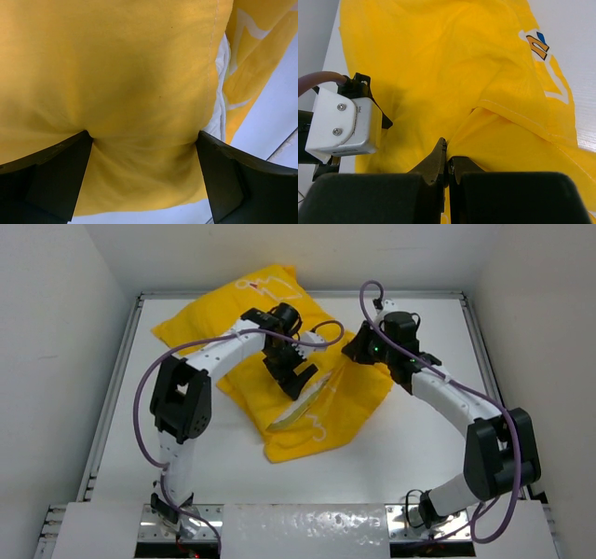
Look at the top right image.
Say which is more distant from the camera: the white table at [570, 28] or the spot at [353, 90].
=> That's the white table at [570, 28].
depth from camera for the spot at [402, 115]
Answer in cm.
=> 30 cm.
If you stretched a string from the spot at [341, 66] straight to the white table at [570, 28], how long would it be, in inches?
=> Around 24 in, point to point.
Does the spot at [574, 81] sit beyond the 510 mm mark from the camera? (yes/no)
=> No.
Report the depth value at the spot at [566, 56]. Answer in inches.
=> 10 in, roughly.
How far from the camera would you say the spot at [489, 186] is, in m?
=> About 0.03 m.
